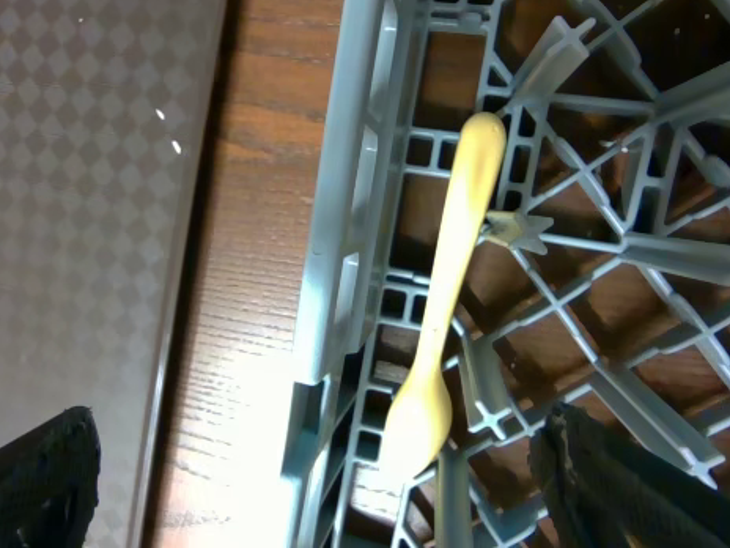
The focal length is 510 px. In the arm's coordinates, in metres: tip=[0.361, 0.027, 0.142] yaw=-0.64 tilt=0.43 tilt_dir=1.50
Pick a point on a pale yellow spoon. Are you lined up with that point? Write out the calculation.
Pale yellow spoon: pixel (417, 424)
Spot straight below the gripper: (382, 323)
Error right in the picture ~ 0.016 m
Error up in the picture ~ -0.039 m
Picture right, in the arm's axes = (cos(yaw), sin(yaw)) = (cos(-0.64), sin(-0.64)) = (0.802, -0.597)
Picture up, in the arm's axes = (-sin(yaw), cos(yaw)) = (0.597, 0.802)
Move = error right * picture right + error up * picture up = 0.016 * (0.802, -0.597) + (-0.039) * (0.597, 0.802) = (-0.010, -0.041) m
Target = tip + move = (0.361, 0.027) + (-0.010, -0.041) = (0.351, -0.014) m
Distance to move = sqrt((-0.010)**2 + (-0.041)**2) = 0.042 m
Lined up (within 0.02 m)? 0.042 >= 0.02, so no
